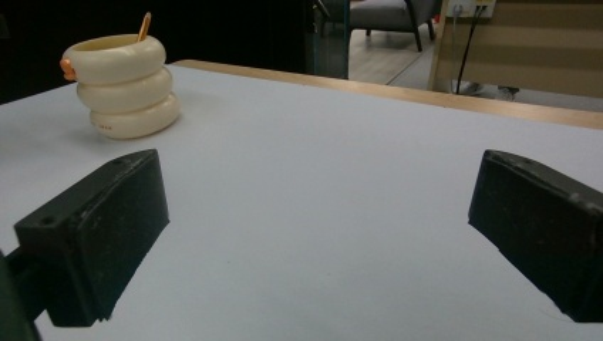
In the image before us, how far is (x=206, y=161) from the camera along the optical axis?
0.31 meters

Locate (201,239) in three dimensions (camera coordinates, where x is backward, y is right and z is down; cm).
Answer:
(-22.3, -7.1, 4.9)

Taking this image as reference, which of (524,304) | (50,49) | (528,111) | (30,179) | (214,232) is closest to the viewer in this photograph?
(524,304)

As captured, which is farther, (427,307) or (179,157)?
(179,157)

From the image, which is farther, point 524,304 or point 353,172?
point 353,172

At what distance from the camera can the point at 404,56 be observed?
9.908 feet

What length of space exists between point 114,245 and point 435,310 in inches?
6.37

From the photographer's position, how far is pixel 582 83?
1180 mm

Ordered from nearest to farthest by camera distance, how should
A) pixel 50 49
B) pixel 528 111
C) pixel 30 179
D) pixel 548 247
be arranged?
pixel 548 247
pixel 30 179
pixel 528 111
pixel 50 49

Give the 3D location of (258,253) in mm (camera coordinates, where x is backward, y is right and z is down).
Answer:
(-208, -28, 56)

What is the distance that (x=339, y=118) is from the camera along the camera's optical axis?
37.2 cm

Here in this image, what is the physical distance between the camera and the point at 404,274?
0.607 feet

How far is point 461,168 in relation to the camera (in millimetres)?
269

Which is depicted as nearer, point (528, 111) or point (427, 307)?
point (427, 307)

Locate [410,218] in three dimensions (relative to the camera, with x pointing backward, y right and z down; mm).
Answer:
(-224, 80, 34)

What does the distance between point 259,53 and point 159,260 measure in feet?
4.75

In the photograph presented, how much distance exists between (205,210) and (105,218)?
0.19 meters

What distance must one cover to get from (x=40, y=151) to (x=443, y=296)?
429mm

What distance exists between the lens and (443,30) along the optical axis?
1.35 m

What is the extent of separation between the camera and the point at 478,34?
128.0 centimetres

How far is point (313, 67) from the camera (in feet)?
5.65

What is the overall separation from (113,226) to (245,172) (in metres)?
0.22

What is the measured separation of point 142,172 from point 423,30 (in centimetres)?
437.8
